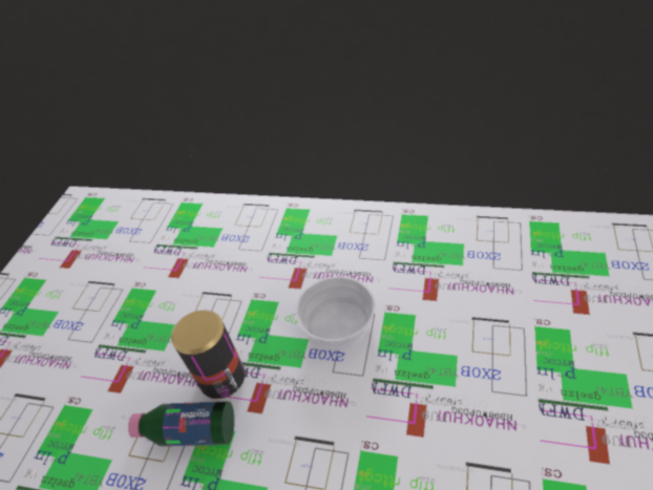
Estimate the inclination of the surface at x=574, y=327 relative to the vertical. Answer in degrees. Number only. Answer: 90
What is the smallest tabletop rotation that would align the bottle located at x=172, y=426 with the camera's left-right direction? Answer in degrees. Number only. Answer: 2
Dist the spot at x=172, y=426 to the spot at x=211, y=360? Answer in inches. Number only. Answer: 3.7
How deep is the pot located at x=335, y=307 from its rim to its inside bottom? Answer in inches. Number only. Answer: 1.6
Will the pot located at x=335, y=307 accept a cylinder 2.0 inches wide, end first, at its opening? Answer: yes
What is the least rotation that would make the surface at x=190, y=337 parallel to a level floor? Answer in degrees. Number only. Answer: 0
